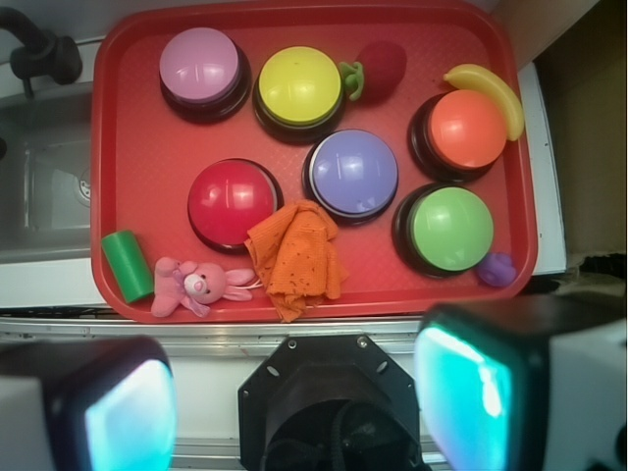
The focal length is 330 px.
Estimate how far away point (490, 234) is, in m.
0.271
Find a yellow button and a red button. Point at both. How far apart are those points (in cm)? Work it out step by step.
Yellow button: at (297, 87), depth ≈ 27.4 cm
Red button: at (231, 199), depth ≈ 27.2 cm
Difference in the image plane ≈ 11.1 cm
Depth difference = 27.4 − 27.2 = 0.2 cm
Total distance = √(difference in the image plane² + depth difference²) = √(11.1² + 0.2²) = 11.1 cm
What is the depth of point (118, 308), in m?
0.285
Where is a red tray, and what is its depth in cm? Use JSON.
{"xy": [132, 187], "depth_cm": 30.3}
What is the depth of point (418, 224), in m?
0.272
